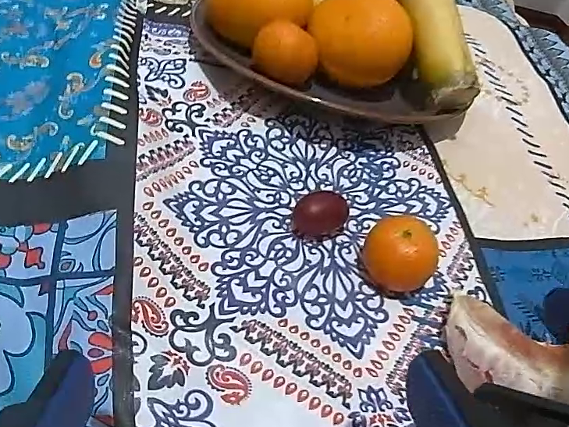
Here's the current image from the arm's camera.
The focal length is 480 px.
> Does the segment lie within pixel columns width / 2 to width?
yes
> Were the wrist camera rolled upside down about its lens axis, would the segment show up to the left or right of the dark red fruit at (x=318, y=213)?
left
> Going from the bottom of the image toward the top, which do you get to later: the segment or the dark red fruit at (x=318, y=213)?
the dark red fruit
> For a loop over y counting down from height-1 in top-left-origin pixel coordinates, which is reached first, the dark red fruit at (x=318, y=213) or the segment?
the segment
